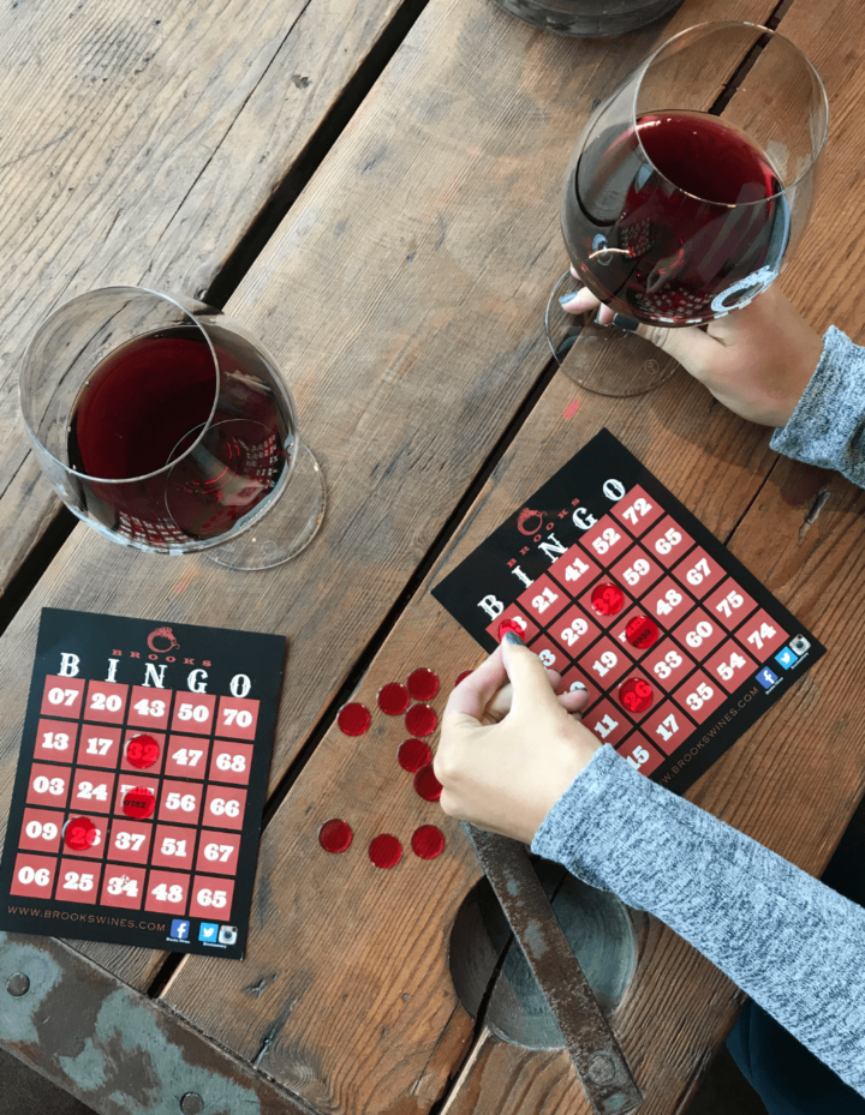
Prompt: How far is the bingo card held by hand at pixel (634, 613) from the rusty metal bracket at pixel (556, 973)? Reply in plain English.
Response: From the bingo card held by hand at pixel (634, 613) to the rusty metal bracket at pixel (556, 973) it is 19.1 cm.

Prompt: Could you estimate how far the bingo card held by hand at pixel (634, 613) is from the camera? Reply in plain English.
Response: Looking through the camera, the bingo card held by hand at pixel (634, 613) is about 64.8 cm away.

Prompt: The wine glass at pixel (690, 189) width? Reply in plain English.
Response: The physical width of the wine glass at pixel (690, 189) comes out to 11.2 cm.

